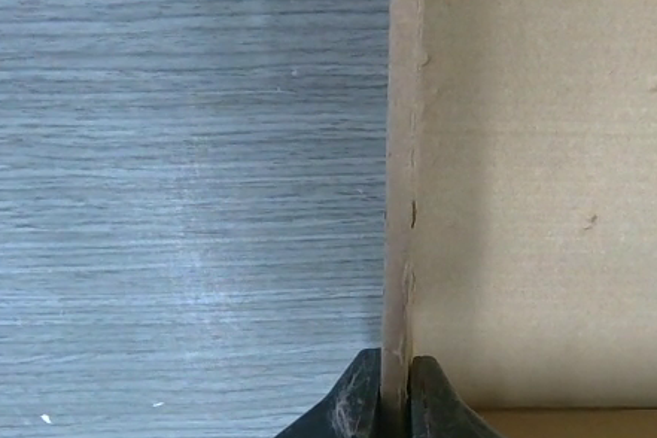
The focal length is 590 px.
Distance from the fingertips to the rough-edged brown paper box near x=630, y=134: 85 mm.
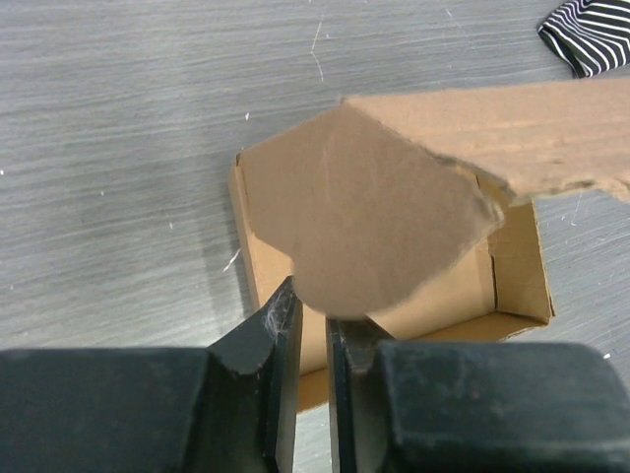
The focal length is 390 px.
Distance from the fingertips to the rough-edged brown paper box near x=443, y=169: 84 mm.
